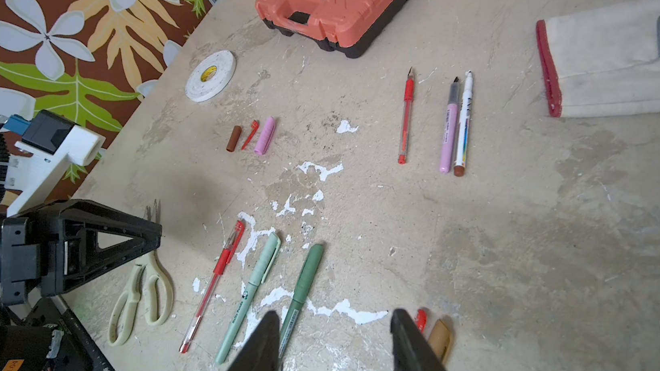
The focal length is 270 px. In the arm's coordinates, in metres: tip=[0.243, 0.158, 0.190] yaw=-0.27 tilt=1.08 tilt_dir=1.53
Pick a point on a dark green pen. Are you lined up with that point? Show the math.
Dark green pen: pixel (302, 283)
Where the gripper would land if lowered vertically: (409, 343)
Offset right in the image ≈ -0.100 m
Offset up in the image ≈ 0.052 m
Image right, in the arm's axes = (cos(yaw), sin(yaw)) = (cos(-0.27), sin(-0.27)) = (0.964, -0.267)
Image up, in the arm's axes = (-sin(yaw), cos(yaw)) = (0.267, 0.964)
Move = offset right · image right + offset up · image up = -0.100 · (0.964, -0.267) + 0.052 · (0.267, 0.964) = (-0.083, 0.077) m
Target = tip + move = (0.243, 0.158) + (-0.083, 0.077) = (0.160, 0.235) m
Distance to move = √((-0.083)² + 0.077²) = 0.113 m
Lined up (within 0.02 m)? 0.113 ≥ 0.02, so no
